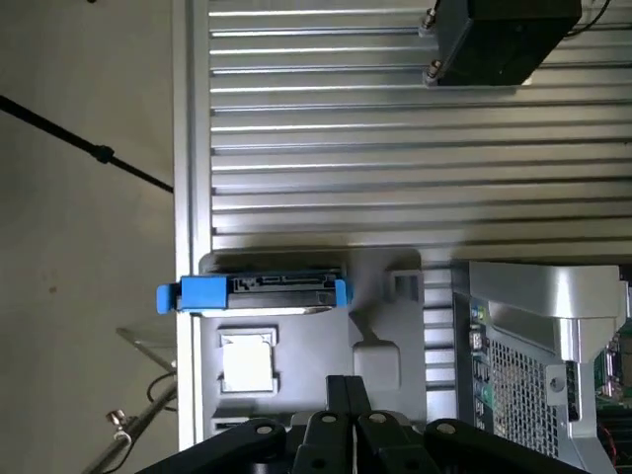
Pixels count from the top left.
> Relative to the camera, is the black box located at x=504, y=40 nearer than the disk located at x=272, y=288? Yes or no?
no
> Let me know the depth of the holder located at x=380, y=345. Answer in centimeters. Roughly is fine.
24 centimeters
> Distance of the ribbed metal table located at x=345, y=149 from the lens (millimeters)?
389 millimeters
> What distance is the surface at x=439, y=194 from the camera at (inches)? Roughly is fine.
15 inches
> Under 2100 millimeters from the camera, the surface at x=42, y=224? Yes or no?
yes
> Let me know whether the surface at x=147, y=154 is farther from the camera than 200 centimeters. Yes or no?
no
